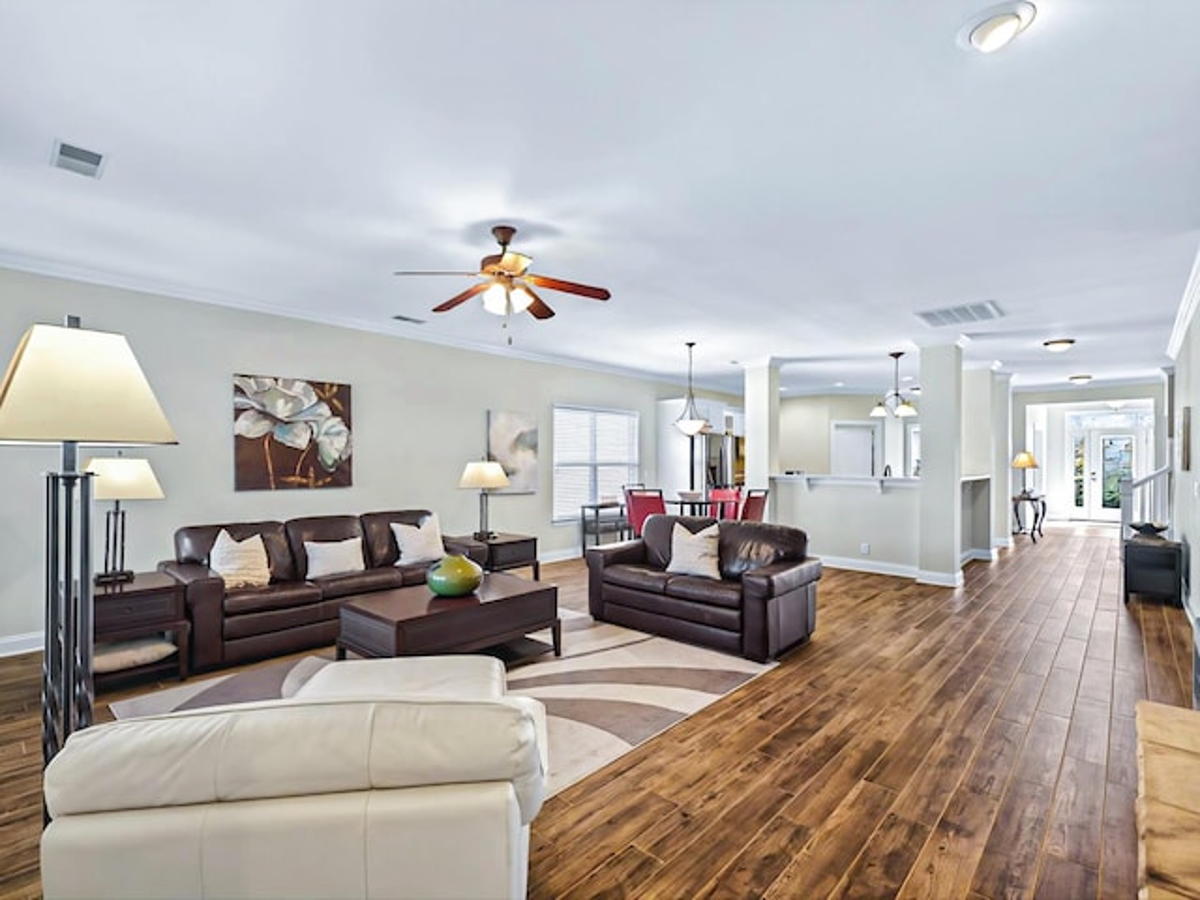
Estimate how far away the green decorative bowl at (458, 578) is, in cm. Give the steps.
Edges: (426, 575), (483, 575)
Physical span ~ 35.7 cm
Apparent span = 483 - 426 = 57 px
Focal length ~ 610 px
Depth = focal length * physical span / apparent span = 610 * 35.7 / 57 = 382.1 cm
